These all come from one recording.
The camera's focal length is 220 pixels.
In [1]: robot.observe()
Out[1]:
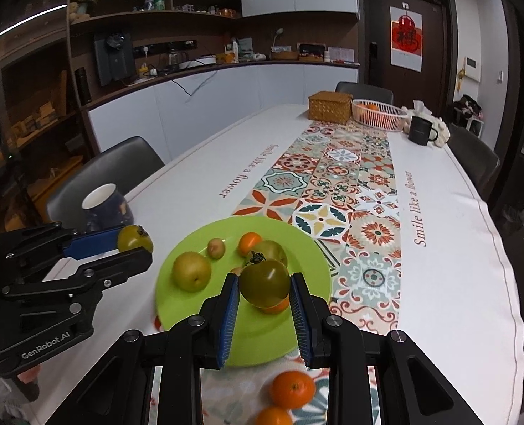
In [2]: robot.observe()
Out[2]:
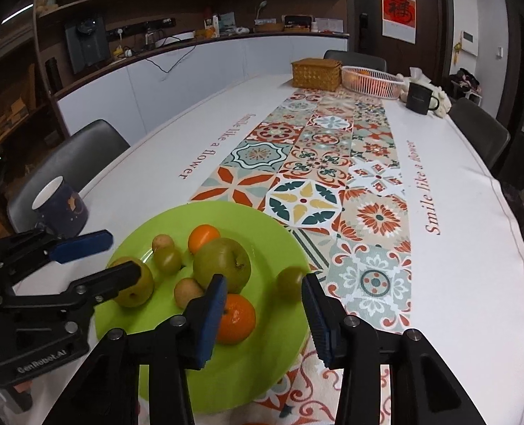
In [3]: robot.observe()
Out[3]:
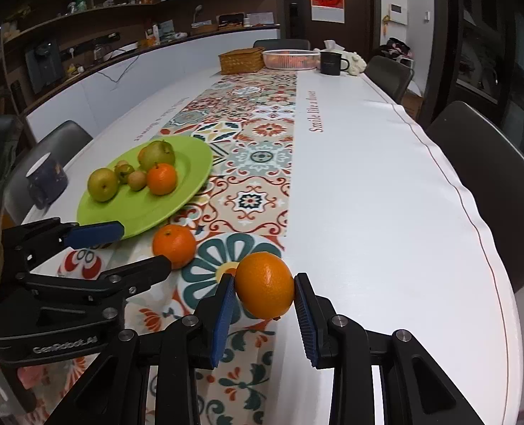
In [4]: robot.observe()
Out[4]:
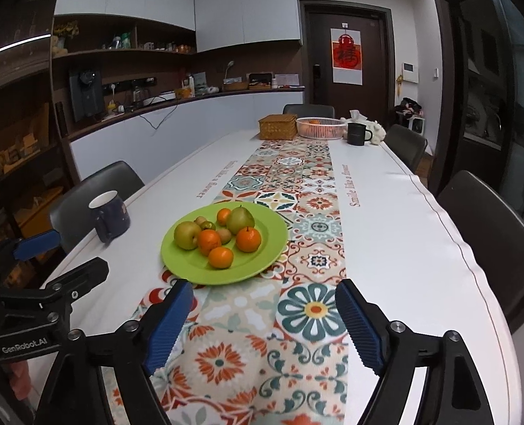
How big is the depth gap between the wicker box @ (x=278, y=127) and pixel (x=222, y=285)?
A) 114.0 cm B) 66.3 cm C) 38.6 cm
B
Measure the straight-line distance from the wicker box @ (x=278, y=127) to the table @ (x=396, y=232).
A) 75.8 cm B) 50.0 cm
A
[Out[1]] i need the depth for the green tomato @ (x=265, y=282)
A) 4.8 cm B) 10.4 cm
B
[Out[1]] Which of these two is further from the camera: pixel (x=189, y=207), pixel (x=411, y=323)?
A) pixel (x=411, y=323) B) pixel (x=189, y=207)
B
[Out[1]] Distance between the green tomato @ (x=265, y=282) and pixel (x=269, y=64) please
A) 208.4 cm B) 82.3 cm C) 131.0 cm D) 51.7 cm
A
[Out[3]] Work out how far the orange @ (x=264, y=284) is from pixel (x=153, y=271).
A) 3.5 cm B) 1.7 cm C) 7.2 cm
C
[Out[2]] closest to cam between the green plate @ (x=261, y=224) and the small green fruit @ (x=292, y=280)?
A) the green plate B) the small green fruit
B
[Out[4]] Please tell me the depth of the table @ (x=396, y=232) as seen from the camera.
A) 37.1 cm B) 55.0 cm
A
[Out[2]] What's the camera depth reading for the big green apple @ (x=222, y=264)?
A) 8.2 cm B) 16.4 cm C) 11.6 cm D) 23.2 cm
B
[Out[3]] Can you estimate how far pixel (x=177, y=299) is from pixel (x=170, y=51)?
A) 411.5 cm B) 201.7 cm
B
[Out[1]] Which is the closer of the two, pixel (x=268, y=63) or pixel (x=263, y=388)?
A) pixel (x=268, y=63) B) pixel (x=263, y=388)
B
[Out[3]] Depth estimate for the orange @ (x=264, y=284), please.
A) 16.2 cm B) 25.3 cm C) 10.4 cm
C
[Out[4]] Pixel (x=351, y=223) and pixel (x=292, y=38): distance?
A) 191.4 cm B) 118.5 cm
A
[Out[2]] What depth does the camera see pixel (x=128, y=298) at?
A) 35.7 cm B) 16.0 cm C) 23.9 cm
B
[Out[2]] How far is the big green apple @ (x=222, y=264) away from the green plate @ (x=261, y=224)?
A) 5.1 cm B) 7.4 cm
B
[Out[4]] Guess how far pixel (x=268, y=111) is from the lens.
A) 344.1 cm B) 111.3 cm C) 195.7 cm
C
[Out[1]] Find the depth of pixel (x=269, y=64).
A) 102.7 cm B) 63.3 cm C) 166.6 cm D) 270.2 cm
C
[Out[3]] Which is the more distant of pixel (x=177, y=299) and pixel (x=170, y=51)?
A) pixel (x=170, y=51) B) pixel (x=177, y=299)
A
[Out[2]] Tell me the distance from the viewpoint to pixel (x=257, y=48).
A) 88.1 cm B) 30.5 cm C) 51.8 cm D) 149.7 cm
D
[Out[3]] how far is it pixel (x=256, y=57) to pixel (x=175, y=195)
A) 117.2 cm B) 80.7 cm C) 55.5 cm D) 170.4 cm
B
